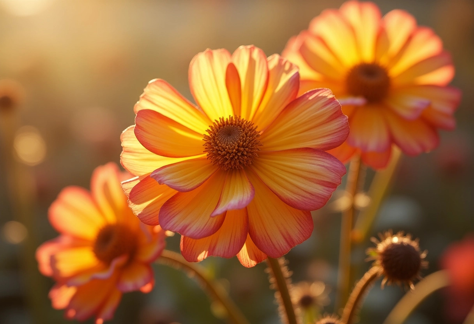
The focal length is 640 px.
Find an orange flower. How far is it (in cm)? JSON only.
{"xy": [233, 155], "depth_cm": 18.9}
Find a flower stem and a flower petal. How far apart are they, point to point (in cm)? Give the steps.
Flower stem: pixel (347, 234), depth ≈ 21.8 cm
Flower petal: pixel (300, 176), depth ≈ 17.4 cm
Gap in the image plane ≈ 2.9 cm
Depth gap = 21.8 − 17.4 = 4.4 cm
Distance = √(gap in the image plane² + depth gap²) = √(2.9² + 4.4²) = 5.3 cm
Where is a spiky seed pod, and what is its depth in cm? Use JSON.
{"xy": [397, 258], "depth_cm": 17.9}
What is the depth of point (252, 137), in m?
0.19
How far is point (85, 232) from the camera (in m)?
0.23
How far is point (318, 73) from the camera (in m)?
0.23
